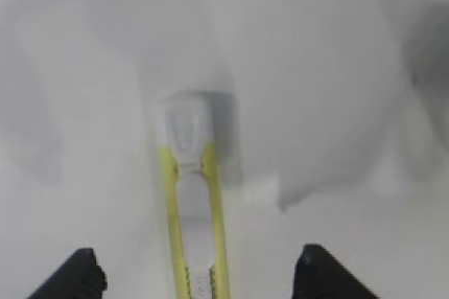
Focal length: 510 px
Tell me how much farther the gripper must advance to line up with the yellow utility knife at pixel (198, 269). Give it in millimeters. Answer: Approximately 15 mm.
